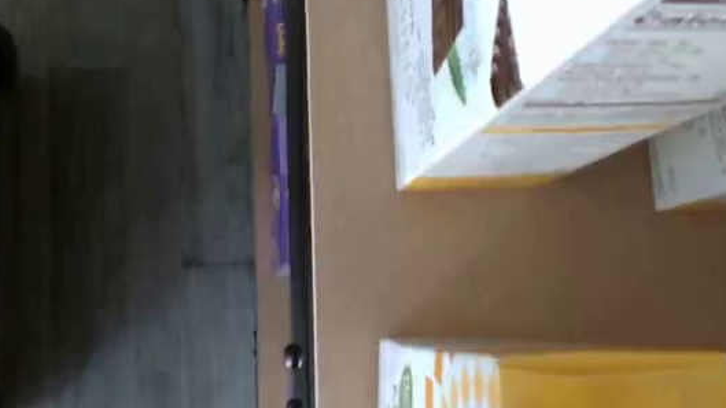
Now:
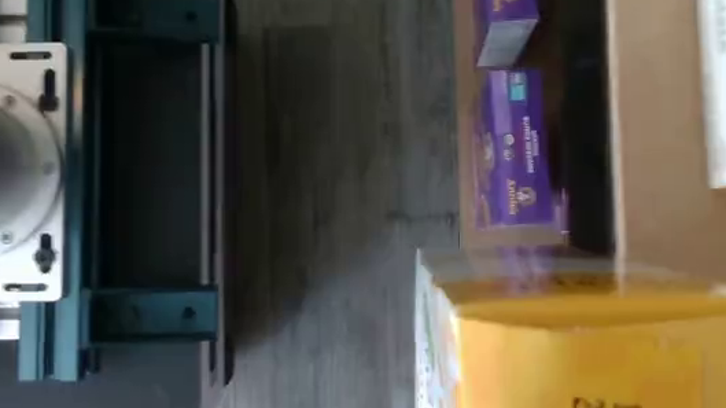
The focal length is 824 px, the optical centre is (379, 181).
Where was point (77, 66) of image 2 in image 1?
out of view
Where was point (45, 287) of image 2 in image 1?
out of view
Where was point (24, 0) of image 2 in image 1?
out of view
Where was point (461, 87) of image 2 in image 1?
[258, 131]
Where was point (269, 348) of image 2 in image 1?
out of view
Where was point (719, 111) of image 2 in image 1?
[400, 114]
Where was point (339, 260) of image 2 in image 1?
[130, 311]
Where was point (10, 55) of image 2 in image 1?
out of view
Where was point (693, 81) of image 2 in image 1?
[383, 88]
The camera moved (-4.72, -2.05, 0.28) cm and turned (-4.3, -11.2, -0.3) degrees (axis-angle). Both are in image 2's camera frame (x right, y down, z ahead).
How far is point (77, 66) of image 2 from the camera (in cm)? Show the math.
Match in image 1: out of view, so can't triangulate
Estimated depth: about 61.4 cm
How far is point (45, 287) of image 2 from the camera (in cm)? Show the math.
Match in image 1: out of view, so can't triangulate
Estimated depth: about 59.5 cm
